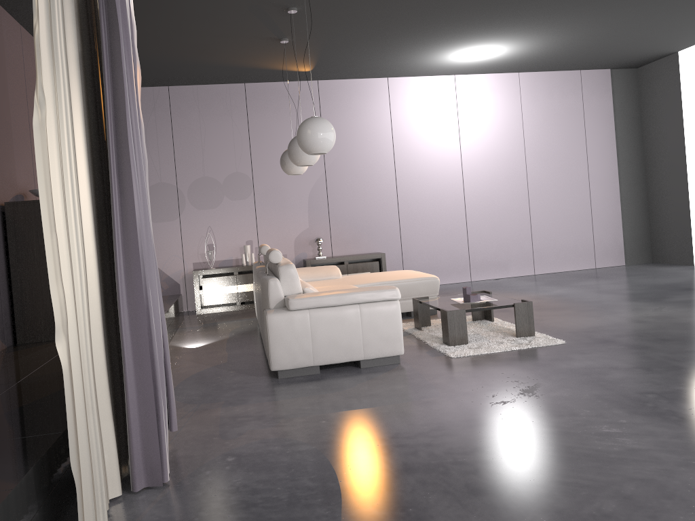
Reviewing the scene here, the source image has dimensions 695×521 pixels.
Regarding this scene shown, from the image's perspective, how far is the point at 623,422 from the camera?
2.73 metres

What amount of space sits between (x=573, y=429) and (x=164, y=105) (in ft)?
22.2

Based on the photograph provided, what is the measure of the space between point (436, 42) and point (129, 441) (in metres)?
5.80

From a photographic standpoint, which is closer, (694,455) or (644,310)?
(694,455)

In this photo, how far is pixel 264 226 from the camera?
8180 mm

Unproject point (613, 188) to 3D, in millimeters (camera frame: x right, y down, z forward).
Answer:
(4041, -637, 9142)

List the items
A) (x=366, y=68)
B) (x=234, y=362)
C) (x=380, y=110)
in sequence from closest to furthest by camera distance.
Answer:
1. (x=234, y=362)
2. (x=366, y=68)
3. (x=380, y=110)

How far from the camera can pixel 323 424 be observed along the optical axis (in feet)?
10.0

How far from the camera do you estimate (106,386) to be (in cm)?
235

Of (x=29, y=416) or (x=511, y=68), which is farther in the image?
(x=511, y=68)

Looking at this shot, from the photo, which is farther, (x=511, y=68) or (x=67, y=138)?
(x=511, y=68)

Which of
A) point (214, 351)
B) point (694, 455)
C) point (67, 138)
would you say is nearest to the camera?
point (67, 138)

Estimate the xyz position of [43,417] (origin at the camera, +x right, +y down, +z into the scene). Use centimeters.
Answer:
(-128, 78, 253)

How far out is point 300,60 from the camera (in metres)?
7.25

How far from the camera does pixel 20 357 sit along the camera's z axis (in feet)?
13.1

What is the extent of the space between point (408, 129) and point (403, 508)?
22.7 feet

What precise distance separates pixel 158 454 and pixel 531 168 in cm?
757

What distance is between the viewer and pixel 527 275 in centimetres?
890

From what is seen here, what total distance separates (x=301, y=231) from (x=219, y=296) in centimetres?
143

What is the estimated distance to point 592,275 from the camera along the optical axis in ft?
27.3

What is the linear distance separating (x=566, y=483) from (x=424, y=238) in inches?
254

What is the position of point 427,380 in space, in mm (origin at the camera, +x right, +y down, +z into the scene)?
(496, 922, 3707)

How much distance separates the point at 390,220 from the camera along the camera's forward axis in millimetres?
8500
